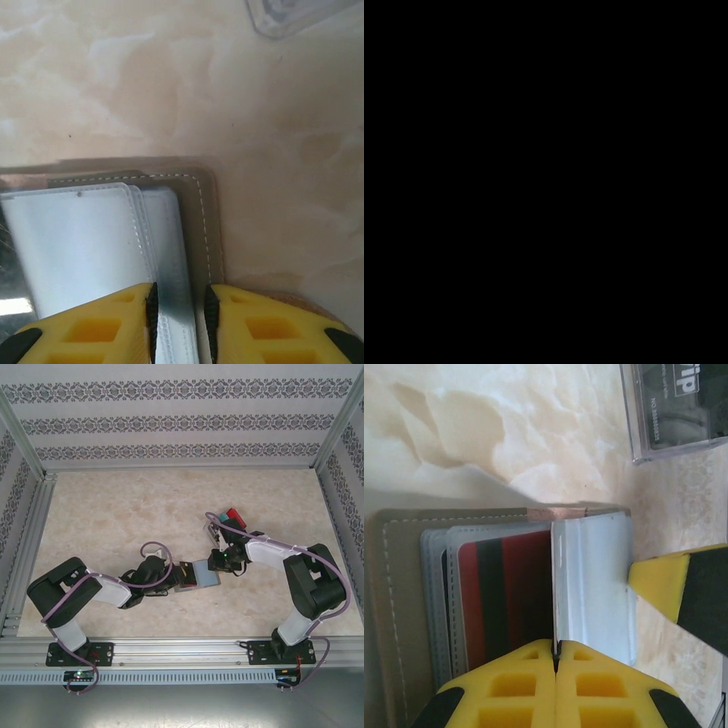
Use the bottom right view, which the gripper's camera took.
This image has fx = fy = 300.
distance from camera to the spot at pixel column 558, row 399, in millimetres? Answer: About 138 mm.
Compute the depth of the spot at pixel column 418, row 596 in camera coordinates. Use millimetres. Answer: About 87 mm.
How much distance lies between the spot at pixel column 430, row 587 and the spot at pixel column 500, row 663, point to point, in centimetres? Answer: About 3.1 cm.
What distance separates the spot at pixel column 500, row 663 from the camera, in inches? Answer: About 2.9 in.
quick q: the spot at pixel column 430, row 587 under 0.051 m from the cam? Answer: No.
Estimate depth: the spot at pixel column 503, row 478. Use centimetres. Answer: About 11.2 cm.
